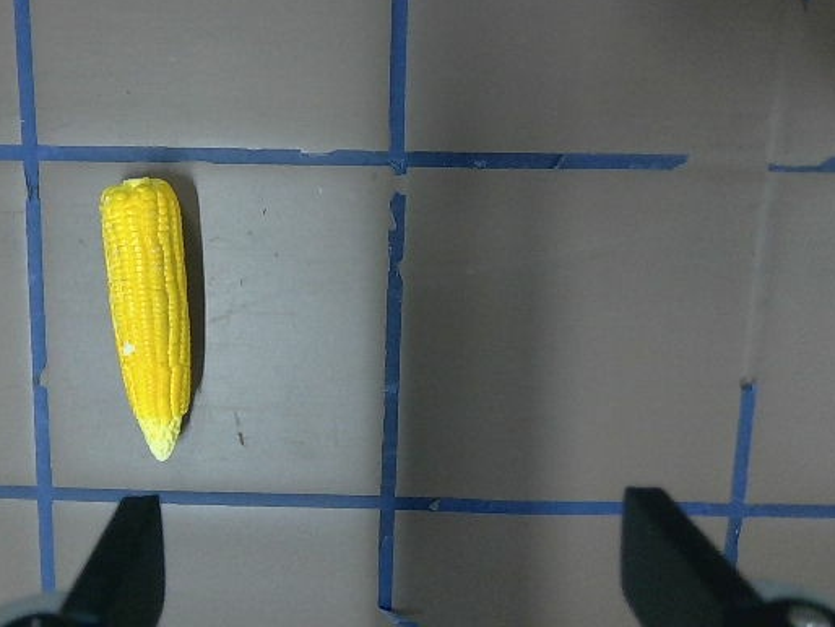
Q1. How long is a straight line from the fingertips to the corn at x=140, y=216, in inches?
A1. 13.0

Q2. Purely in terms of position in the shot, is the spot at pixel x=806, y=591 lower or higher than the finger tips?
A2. lower

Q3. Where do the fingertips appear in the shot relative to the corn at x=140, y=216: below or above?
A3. below

